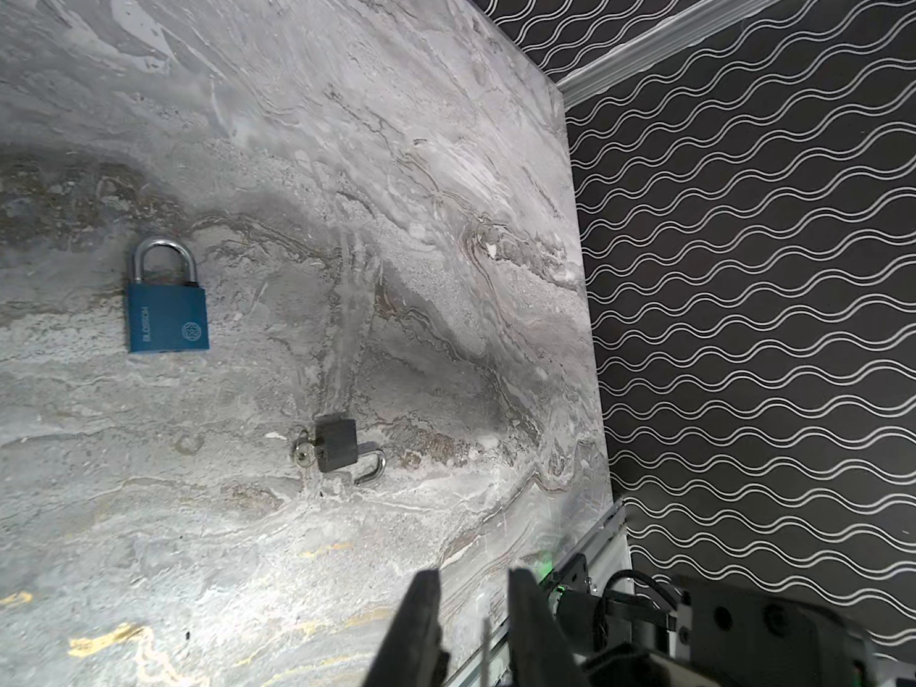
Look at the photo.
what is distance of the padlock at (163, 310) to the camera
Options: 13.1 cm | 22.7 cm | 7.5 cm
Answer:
22.7 cm
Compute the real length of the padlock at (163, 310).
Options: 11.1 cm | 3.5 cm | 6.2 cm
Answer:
6.2 cm
